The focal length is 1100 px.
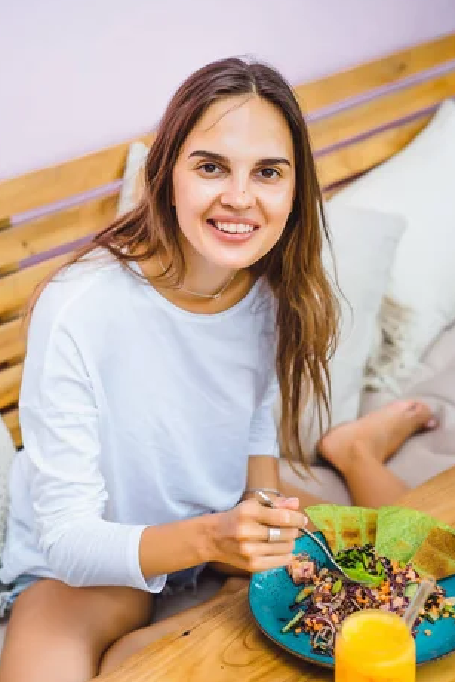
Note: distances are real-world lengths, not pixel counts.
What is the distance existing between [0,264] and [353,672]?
114 centimetres

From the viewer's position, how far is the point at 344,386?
2.07 m

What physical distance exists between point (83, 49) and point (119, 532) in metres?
1.07

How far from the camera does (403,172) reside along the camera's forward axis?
249cm

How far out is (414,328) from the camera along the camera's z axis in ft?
7.46

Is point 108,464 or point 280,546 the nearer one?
point 280,546

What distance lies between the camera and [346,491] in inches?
74.3

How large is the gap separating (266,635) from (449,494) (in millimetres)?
356

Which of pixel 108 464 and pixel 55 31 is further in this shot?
pixel 55 31

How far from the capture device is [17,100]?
1.97 m

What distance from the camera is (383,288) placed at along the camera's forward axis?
218cm

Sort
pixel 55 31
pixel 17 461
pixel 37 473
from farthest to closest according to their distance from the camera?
pixel 55 31 > pixel 17 461 > pixel 37 473

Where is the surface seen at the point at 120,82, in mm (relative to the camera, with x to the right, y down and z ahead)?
(-209, -508, 2151)

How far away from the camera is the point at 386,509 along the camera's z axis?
1351 mm

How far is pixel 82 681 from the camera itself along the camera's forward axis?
1.41 meters

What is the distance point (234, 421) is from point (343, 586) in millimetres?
438

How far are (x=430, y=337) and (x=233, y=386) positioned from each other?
2.64 feet

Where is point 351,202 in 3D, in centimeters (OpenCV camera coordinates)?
(27, -30, 239)

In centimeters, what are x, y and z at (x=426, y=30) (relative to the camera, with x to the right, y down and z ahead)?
(52, -81, 285)

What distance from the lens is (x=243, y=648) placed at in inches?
47.1

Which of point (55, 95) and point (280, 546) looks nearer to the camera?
point (280, 546)

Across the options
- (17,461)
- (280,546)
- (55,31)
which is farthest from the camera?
(55,31)

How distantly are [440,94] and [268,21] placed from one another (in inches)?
22.8
